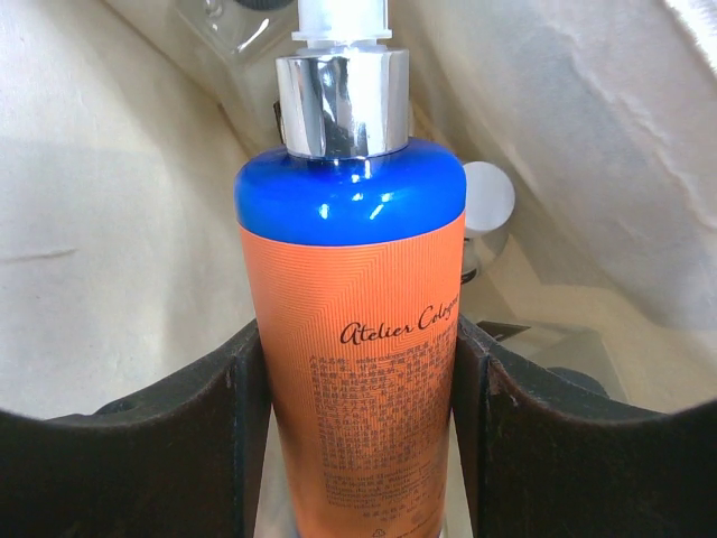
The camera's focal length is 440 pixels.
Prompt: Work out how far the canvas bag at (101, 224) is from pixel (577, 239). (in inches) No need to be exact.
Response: 7 inches.

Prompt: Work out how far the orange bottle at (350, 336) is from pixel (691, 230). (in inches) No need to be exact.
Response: 4 inches.

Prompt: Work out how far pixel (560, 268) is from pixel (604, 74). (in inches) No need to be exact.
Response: 5 inches.

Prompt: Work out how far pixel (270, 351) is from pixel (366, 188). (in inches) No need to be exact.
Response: 2 inches.

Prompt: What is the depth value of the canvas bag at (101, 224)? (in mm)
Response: 165 millimetres.

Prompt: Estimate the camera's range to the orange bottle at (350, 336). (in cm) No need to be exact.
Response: 10 centimetres.

